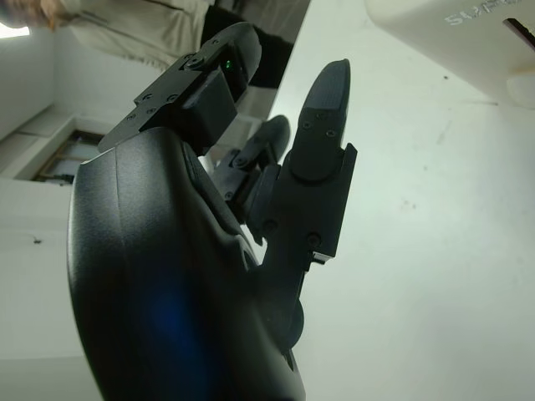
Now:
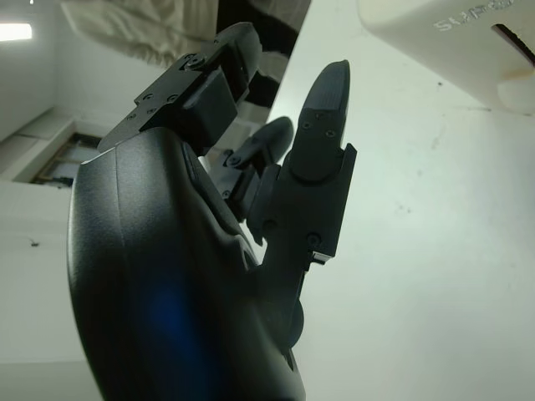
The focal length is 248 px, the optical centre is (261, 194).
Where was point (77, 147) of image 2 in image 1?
[78, 144]
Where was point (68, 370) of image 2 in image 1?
[72, 366]
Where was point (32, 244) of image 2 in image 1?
[34, 241]
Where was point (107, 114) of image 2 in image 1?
[107, 110]
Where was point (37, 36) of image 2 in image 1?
[35, 33]
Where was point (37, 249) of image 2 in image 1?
[39, 246]
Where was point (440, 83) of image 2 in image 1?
[445, 77]
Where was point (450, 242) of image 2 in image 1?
[455, 238]
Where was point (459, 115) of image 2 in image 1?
[465, 110]
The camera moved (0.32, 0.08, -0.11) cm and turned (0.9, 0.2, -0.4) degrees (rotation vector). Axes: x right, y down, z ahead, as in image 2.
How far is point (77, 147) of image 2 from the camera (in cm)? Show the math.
Same point in image 1: (78, 144)
Lens distortion: small
Corrected for the turn = (78, 144) rotated by (-0.9, -0.2, 0.4) degrees = (78, 147)
Shift in x = 78 - 77 = 1 px, too small to triangulate
Depth by eye ~ 305.3 cm
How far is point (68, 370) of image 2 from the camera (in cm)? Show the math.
Same point in image 1: (72, 366)
Lens distortion: small
Corrected for the turn = (72, 366) rotated by (-0.9, -0.2, 0.4) degrees = (67, 371)
Shift in x = 67 - 68 = -1 px, too small to triangulate
Depth by eye ~ 97.7 cm
